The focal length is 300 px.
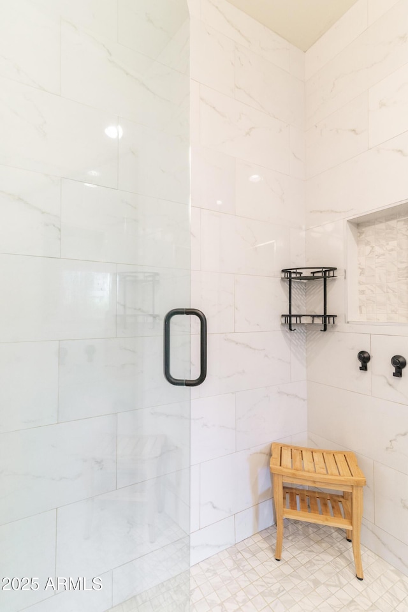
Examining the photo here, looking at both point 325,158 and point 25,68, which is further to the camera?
point 325,158

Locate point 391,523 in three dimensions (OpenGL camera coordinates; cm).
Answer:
(79, -91, -124)

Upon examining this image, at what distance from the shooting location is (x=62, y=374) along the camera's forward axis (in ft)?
2.55

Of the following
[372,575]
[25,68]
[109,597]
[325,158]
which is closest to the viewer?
[25,68]

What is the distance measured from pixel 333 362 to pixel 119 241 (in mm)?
1216

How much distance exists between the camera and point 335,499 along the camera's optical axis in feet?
4.48

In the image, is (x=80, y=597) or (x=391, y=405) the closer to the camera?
(x=80, y=597)

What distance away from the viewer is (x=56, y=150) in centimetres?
75

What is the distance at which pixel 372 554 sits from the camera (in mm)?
1294

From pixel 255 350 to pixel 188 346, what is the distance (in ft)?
1.50

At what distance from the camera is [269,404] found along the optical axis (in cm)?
151

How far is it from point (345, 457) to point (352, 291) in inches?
30.4

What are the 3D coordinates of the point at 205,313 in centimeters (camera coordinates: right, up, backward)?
(1, -3, -133)

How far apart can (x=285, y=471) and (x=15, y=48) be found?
1.63m

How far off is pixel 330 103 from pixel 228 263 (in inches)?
40.3

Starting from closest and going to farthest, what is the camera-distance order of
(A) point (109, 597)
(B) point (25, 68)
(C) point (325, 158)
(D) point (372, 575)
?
(B) point (25, 68), (A) point (109, 597), (D) point (372, 575), (C) point (325, 158)

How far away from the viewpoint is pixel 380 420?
130 cm

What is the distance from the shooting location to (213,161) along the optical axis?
1.35 m

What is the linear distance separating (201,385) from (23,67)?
1.18 meters

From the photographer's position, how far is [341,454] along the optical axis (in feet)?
4.53

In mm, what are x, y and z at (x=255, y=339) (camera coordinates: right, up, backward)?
(259, -169, -1473)

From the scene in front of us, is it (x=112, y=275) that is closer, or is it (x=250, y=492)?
(x=112, y=275)

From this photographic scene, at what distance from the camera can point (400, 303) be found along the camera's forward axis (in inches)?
51.9
